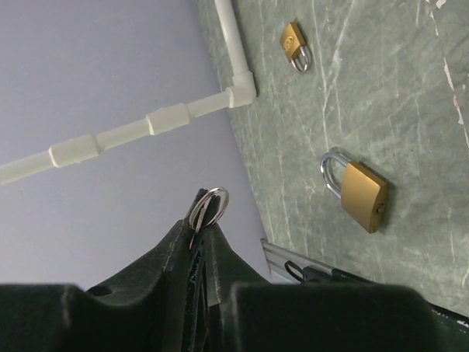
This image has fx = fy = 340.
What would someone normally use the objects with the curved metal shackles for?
They are padlocks, normally used to lock things such as gates, lockers or boxes.
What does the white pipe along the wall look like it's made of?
White plastic, by the look of it
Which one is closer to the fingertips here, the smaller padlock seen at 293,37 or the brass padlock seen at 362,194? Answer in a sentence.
Checking the smaller padlock seen at 293,37 against the brass padlock seen at 362,194, the one nearer my gripper is the brass padlock.
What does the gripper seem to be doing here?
It seems to be holding a thin metal ring above a surface where two padlocks lie.
